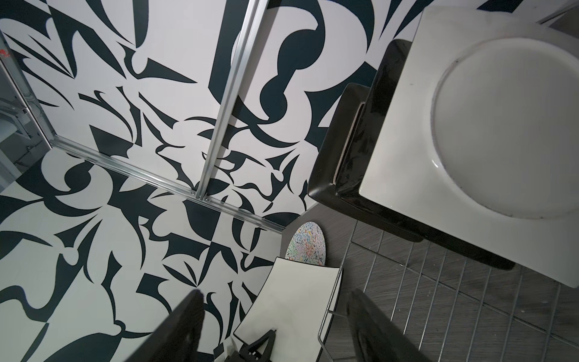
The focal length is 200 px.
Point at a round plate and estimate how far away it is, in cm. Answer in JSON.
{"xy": [505, 115], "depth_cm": 18.5}
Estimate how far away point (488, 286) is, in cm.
25.9
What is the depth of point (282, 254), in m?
0.838
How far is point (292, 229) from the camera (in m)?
0.839
